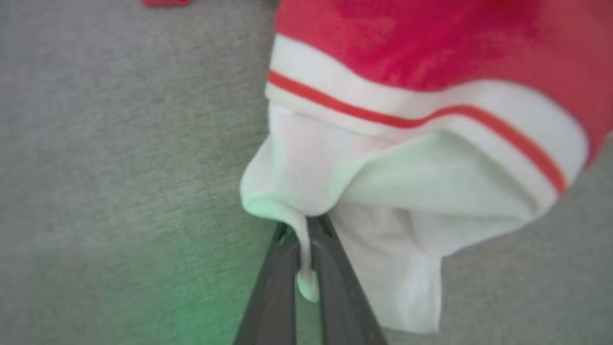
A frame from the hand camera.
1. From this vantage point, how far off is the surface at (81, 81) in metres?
0.098 metres
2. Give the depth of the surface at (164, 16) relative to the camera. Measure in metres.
0.101 metres
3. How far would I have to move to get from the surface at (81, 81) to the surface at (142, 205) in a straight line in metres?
0.064 metres
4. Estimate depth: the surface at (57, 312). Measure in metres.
0.090 metres
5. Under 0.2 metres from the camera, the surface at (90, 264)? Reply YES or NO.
YES
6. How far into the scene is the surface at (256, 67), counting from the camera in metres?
0.096 metres
